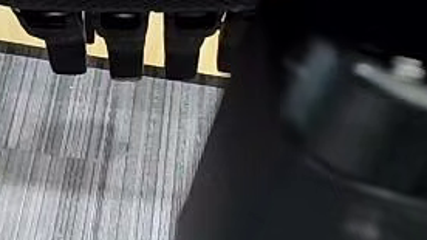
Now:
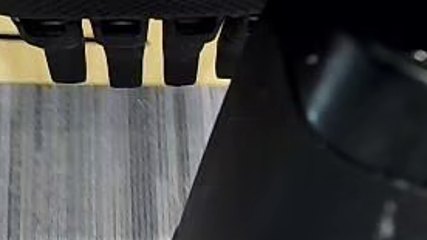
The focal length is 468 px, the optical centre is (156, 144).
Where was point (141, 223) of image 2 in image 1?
hidden
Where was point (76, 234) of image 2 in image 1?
hidden
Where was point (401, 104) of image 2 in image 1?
on the gripper
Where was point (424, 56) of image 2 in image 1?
on the gripper
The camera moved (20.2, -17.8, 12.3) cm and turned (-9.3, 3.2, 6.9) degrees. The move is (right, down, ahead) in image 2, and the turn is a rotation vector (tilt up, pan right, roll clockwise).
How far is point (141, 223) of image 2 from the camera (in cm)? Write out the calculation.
Match in image 1: hidden, so can't triangulate
Depth ~ 65.7 cm
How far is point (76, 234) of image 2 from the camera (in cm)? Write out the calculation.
Match in image 1: hidden, so can't triangulate
Depth ~ 64.2 cm
